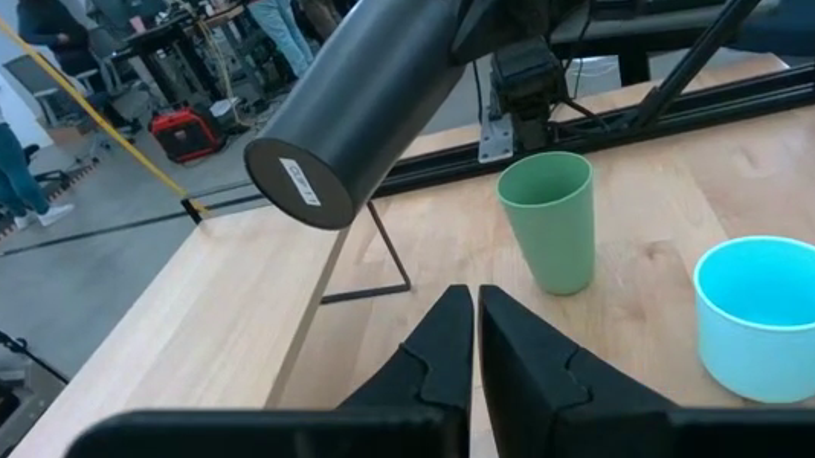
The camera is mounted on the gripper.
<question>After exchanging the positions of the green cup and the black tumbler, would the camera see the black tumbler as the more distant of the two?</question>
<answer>yes</answer>
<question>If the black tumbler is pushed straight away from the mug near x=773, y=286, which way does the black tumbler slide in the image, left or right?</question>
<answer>left</answer>
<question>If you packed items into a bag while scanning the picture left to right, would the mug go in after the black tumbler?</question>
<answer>yes</answer>
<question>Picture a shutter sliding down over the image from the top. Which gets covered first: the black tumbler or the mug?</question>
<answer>the black tumbler</answer>
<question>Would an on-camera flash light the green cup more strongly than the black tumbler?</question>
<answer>no</answer>
